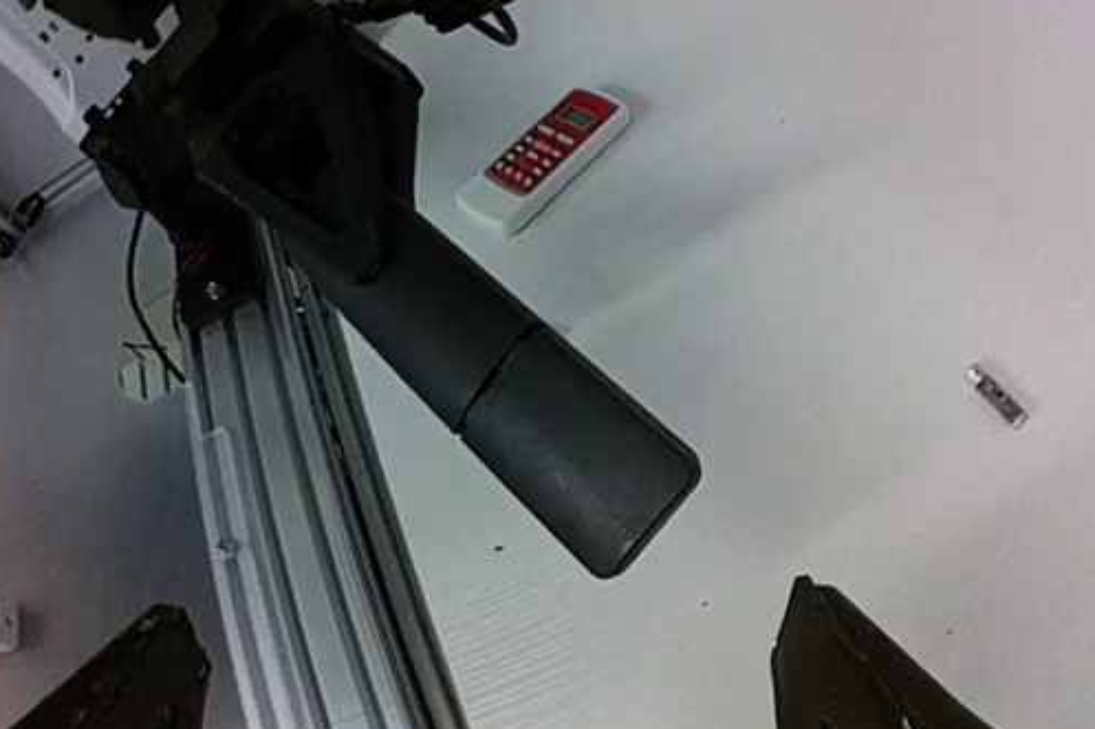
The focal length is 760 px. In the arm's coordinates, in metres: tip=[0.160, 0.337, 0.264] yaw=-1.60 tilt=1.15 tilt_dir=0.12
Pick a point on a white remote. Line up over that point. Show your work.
White remote: at (549, 155)
Going straight down, the gripper lands at: (674, 725)
Error right in the image ~ -0.032 m
Error up in the image ~ 0.360 m
Image right, in the arm's axes = (cos(yaw), sin(yaw)) = (cos(-1.60), sin(-1.60)) = (-0.029, -1.000)
Image up, in the arm's axes = (-sin(yaw), cos(yaw)) = (1.000, -0.029)
Move = error right * image right + error up * image up = -0.032 * (-0.029, -1.000) + 0.360 * (1.000, -0.029) = (0.361, 0.022) m
Target = tip + move = (0.160, 0.337) + (0.361, 0.022) = (0.521, 0.359) m
Distance to move = sqrt(0.361**2 + 0.022**2) = 0.362 m
Lined up before moving (within 0.02 m)? 0.362 >= 0.02, so no
